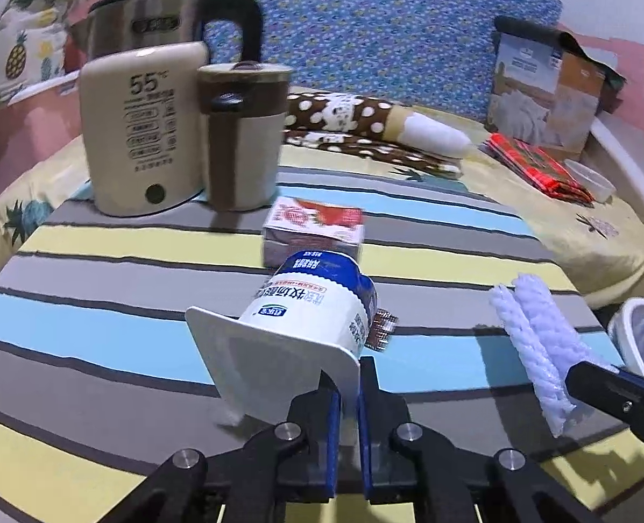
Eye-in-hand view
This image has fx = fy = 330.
the kettle at pixel <167, 27> camera depth ... 21.2 centimetres.
straight-line distance the striped table at pixel <86, 334> to the cream warmer at pixel <140, 135> ... 17.2 centimetres.
measured depth of the brown-lidded mug at pixel <242, 135> ... 24.6 centimetres.
spatial distance the kettle at pixel <167, 27> to the spot at <235, 119> ... 12.7 centimetres.
the cream warmer at pixel <140, 135> depth from viewpoint ... 24.5 centimetres.
the striped table at pixel <86, 334> z-depth ... 17.2 centimetres.
